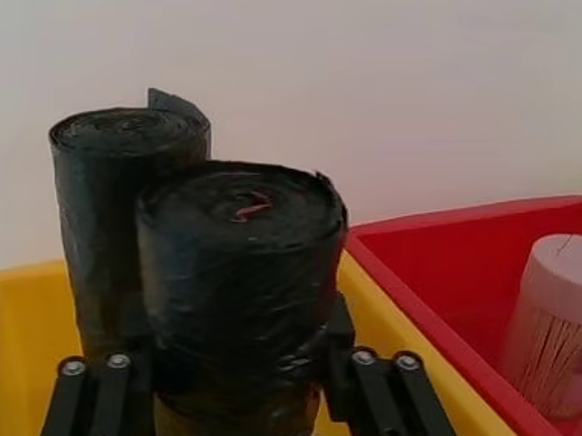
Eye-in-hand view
Work out how far the spot at (559, 201) is from the camera's viewpoint. Answer in cm. Round it. 38
i need the depth for the upright garbage bag at (234, 242)
Answer in cm. Round it. 13
In this picture, how far from the camera is the spot at (49, 44) (cm)? Round it. 32
Need depth of the spot at (108, 18) from the camera. Answer in cm. Round it. 32
Give the depth of the spot at (132, 82) relative to the camera. Answer in cm. Round it. 34
Along the viewing direction, how far away is the spot at (17, 63) (cm)? Round it. 31
Depth reading at the spot at (9, 47) (cm)? Round it. 31
Estimate the distance that separates the upright garbage bag at (234, 242) and the spot at (108, 18). Answer in cm. Round it. 24
